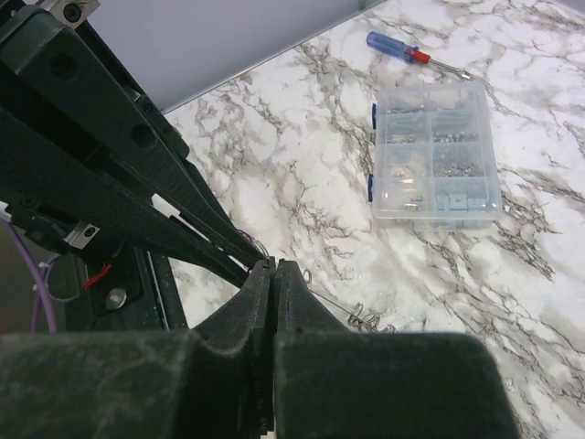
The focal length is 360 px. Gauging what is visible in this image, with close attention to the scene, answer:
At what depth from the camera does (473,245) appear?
40.0cm

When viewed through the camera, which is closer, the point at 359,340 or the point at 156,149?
the point at 359,340

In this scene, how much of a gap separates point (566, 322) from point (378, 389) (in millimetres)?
411

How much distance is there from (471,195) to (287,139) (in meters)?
0.276

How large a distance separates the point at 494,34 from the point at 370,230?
1.299 ft

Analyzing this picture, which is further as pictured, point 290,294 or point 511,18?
point 511,18

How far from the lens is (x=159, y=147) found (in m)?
0.137

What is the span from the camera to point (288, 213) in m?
0.480

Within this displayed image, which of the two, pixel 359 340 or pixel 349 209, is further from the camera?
pixel 349 209

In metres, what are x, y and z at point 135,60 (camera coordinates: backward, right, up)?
(-0.619, -0.278, 0.281)

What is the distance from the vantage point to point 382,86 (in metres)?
0.555

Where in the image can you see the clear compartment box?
(434,151)

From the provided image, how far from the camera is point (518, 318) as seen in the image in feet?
1.158

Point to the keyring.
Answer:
(334, 304)

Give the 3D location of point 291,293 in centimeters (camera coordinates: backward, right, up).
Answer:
(-10.2, -0.1, -2.0)

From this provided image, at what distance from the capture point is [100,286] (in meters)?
0.485

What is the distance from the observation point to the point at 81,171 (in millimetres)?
124

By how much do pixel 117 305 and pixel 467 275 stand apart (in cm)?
42.7

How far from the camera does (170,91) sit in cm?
68.6
